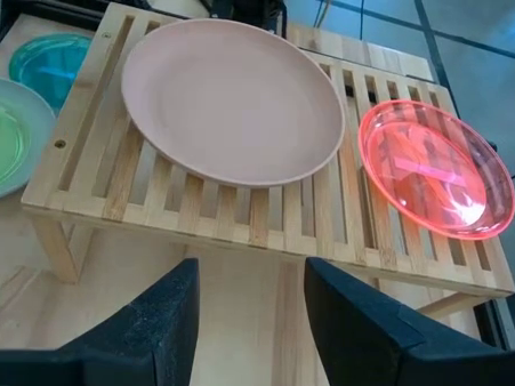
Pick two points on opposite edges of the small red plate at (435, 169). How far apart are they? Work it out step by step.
Physical size: about 15.3 cm
Edge pixels: (363, 121), (511, 220)
Size in pixels = sqrt((511 - 363)^2 + (220 - 121)^2) = 178 px
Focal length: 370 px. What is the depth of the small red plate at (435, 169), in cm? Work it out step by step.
Distance = focal length * physical size / size in pixels = 370 * 15.3 / 178 = 31.8 cm
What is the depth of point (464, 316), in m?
0.48
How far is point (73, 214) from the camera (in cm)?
26.2
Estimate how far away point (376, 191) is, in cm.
32.6
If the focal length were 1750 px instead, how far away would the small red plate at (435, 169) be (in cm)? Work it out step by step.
Distance = focal length * physical size / size in pixels = 1750 * 15.3 / 178 = 150.4 cm
